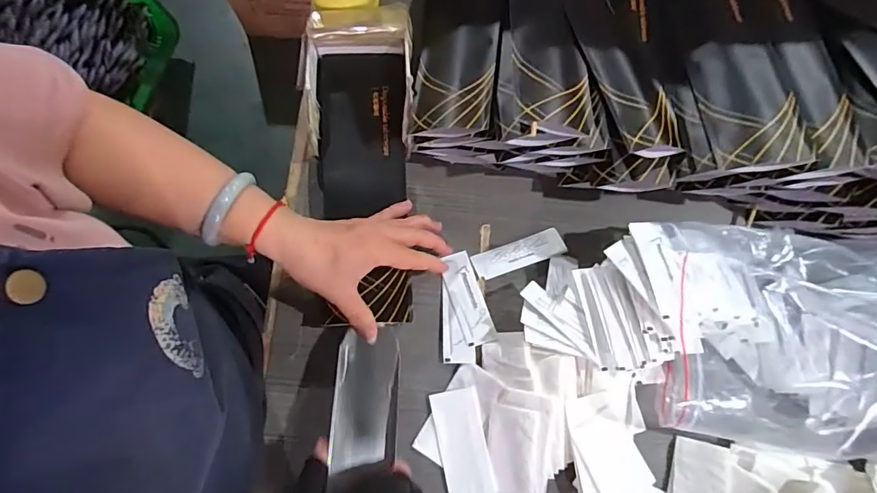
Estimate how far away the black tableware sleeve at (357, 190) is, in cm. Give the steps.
Opposite edges: (345, 54), (343, 323)
True size ≈ 26.8 cm
Apparent size = √((345 − 343)² + (323 − 54)²) = 269 px
Focal length ≈ 470 px
Depth = focal length × true size ÷ apparent size = 470 × 26.8 ÷ 269 = 46.8 cm
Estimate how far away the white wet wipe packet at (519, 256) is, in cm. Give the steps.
Opposite edges: (475, 270), (562, 238)
True size ≈ 9.4 cm
Apparent size = √((562 − 475)² + (270 − 238)²) = 93 px
Depth = focal length × true size ÷ apparent size = 470 × 9.4 ÷ 93 = 47.5 cm
